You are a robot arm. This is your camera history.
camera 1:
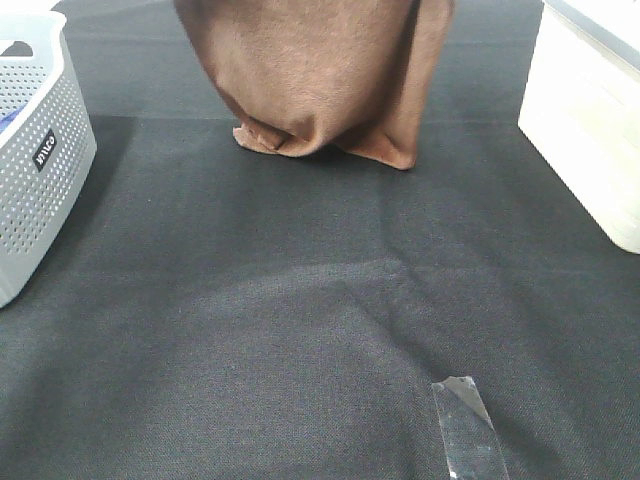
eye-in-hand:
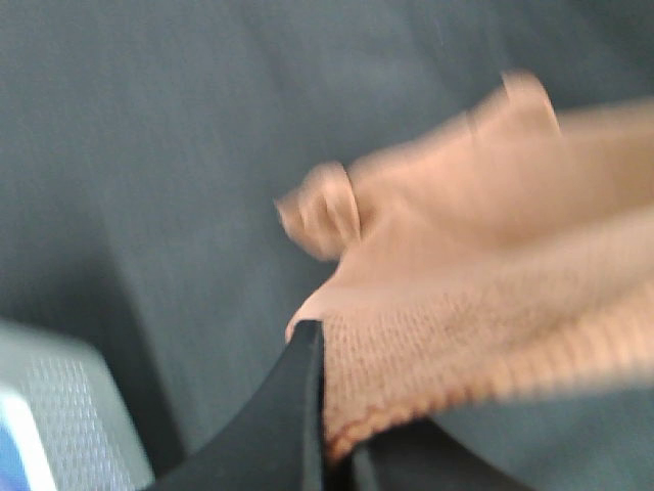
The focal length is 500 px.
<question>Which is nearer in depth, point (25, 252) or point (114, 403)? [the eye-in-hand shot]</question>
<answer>It looks like point (114, 403) is nearer.</answer>
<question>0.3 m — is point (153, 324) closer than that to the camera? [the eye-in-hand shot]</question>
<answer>no</answer>
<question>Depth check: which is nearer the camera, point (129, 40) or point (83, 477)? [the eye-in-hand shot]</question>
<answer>Point (83, 477) is nearer the lens.</answer>
